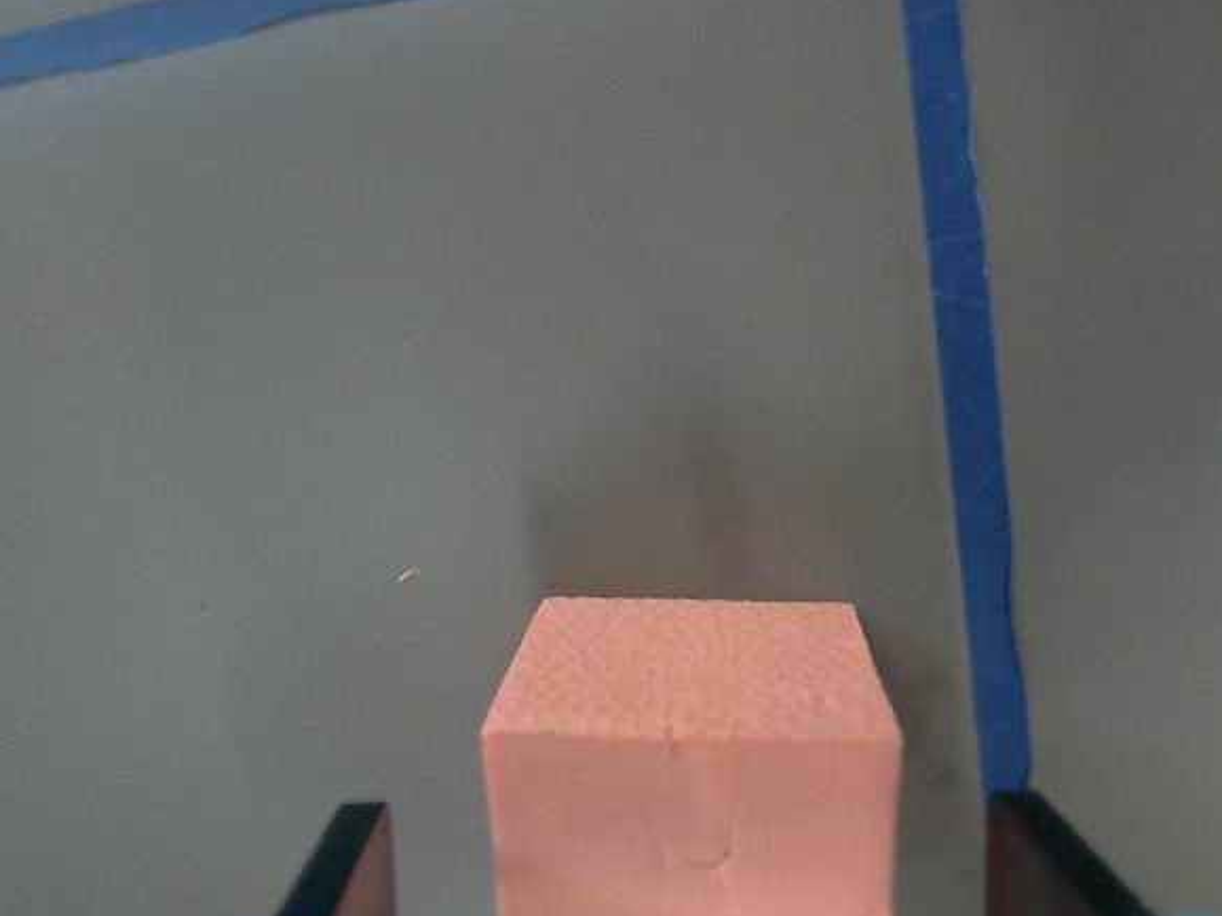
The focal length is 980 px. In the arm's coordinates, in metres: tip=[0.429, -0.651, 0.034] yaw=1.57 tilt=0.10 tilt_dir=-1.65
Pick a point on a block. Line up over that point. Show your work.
Block: pixel (693, 758)
Spot straight below the gripper: (683, 821)
Offset right in the picture ≈ 0.002 m
Offset up in the picture ≈ 0.022 m
Picture right, in the arm's axes = (cos(yaw), sin(yaw)) = (cos(1.57), sin(1.57)) = (0.001, 1.000)
Picture up, in the arm's axes = (-sin(yaw), cos(yaw)) = (-1.000, 0.001)
Move = offset right · picture right + offset up · picture up = 0.002 · (0.001, 1.000) + 0.022 · (-1.000, 0.001) = (-0.022, 0.002) m
Target = tip + move = (0.429, -0.651) + (-0.022, 0.002) = (0.407, -0.649) m
Length of the move = √((-0.022)² + 0.002²) = 0.022 m
Lined up to begin with (within 0.02 m)? 0.022 ≥ 0.02, so no
